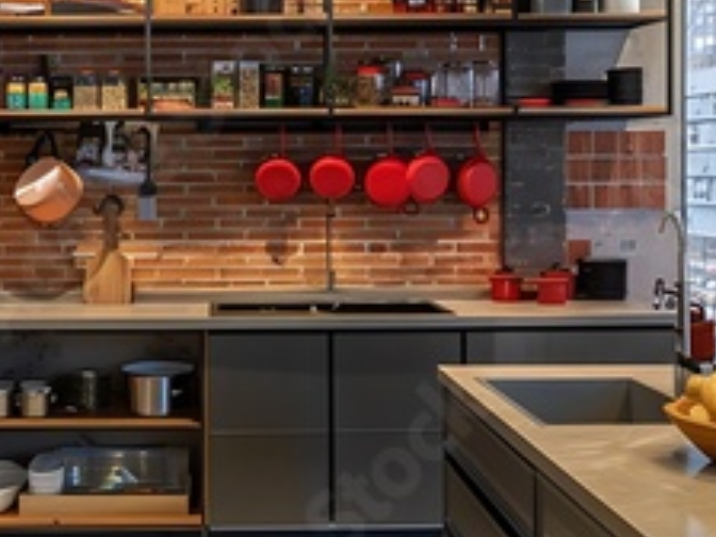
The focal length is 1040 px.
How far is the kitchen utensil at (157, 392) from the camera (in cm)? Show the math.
Endpoints: (121, 370), (193, 370)
True span ≈ 27.6 cm
Span in pixels = 193 − 121 = 72 px
Distance = focal length × true span / span in pixels = 1040 × 27.6 / 72 = 398.7 cm
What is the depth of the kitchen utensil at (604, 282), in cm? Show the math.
Endpoints: (575, 279), (627, 279)
True span ≈ 21.9 cm
Span in pixels = 627 − 575 = 52 px
Distance = focal length × true span / span in pixels = 1040 × 21.9 / 52 = 438.0 cm
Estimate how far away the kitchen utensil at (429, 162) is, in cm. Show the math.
Endpoints: (425, 126), (435, 203)
True span ≈ 32.7 cm
Span in pixels = √((435 − 425)² + (203 − 126)²) = 78 px
Distance = focal length × true span / span in pixels = 1040 × 32.7 / 78 = 436.0 cm
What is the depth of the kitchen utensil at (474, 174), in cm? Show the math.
Endpoints: (475, 125), (482, 224)
True span ≈ 42.2 cm
Span in pixels = √((482 − 475)² + (224 − 125)²) = 99 px
Distance = focal length × true span / span in pixels = 1040 × 42.2 / 99 = 443.3 cm
